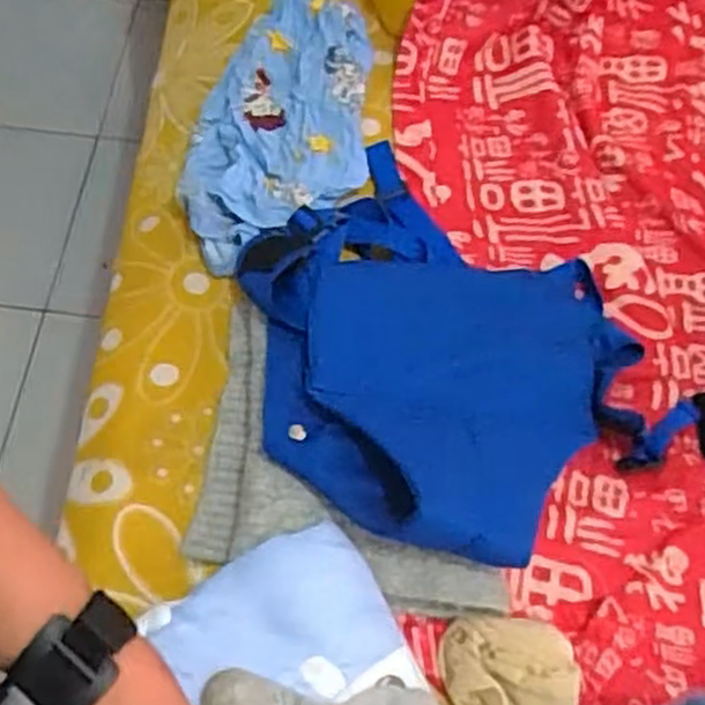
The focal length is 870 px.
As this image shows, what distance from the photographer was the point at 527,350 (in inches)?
28.64

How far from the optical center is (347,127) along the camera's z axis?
84.8cm

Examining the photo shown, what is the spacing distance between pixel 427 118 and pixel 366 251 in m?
0.18

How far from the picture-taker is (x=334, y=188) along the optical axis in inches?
31.77

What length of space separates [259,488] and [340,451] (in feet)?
0.23

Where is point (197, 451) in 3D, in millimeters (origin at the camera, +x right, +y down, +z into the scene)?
(-132, 81, 709)

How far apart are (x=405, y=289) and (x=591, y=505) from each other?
0.745ft

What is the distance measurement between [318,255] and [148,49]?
1.04 meters

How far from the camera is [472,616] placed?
2.143 ft

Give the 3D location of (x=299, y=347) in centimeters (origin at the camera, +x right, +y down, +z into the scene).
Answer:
(-4.7, -0.5, 70.5)

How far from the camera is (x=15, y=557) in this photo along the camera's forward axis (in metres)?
0.35

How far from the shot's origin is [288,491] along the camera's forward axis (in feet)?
2.14

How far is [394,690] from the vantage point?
0.60 meters

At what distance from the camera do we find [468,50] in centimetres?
91.8

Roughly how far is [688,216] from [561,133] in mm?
142

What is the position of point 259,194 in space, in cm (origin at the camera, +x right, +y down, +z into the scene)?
(-9.0, -14.4, 79.0)

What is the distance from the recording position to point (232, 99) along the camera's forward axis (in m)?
0.85
